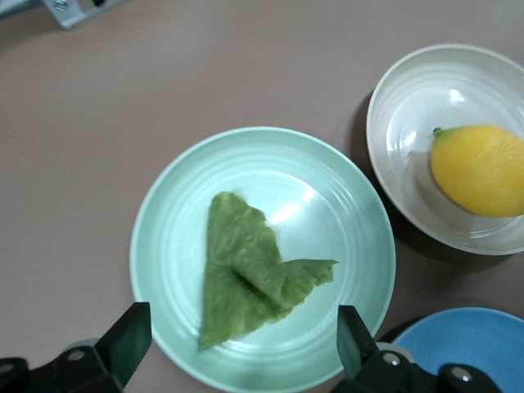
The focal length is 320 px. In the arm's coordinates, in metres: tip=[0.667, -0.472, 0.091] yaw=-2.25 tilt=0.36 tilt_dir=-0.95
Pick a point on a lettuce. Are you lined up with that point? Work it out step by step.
Lettuce: pixel (246, 274)
Going straight down, the gripper lands at: (241, 310)
Offset right in the picture ~ 0.003 m
Offset up in the picture ~ 0.025 m
Picture right, in the arm's axes = (cos(yaw), sin(yaw)) = (cos(-2.25), sin(-2.25)) = (-0.628, -0.778)
Picture up, in the arm's axes = (-sin(yaw), cos(yaw)) = (0.778, -0.628)
Move = offset right * picture right + offset up * picture up = 0.003 * (-0.628, -0.778) + 0.025 * (0.778, -0.628) = (0.018, -0.018) m
New position = tip + move = (0.667, -0.472) + (0.018, -0.018) = (0.685, -0.490) m
Length of the move = sqrt(0.018**2 + (-0.018)**2) = 0.025 m
Lined up (within 0.02 m)? 0.025 >= 0.02, so no
